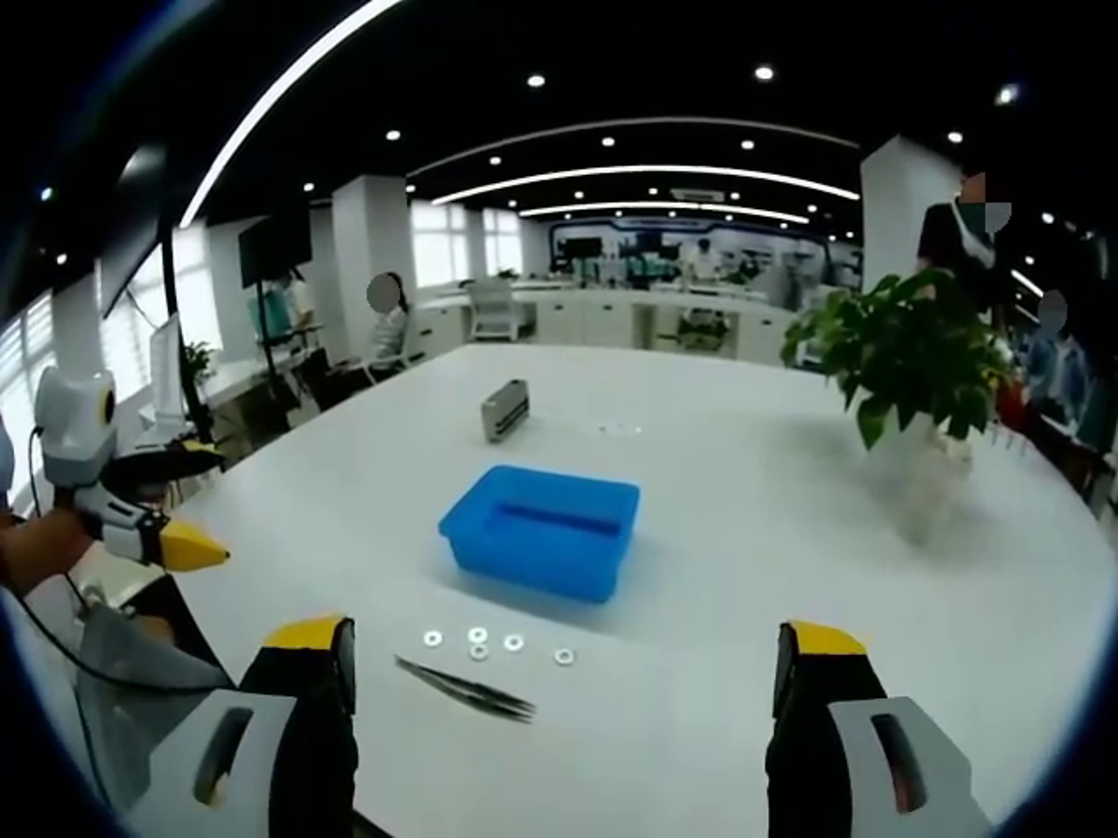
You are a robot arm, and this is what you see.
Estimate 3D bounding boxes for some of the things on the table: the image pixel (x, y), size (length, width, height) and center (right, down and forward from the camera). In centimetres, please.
1. blue plastic bin: [547, 531]; [17.1, 12.3, 5.3]; [-1.8, 10.8, 34.8] cm

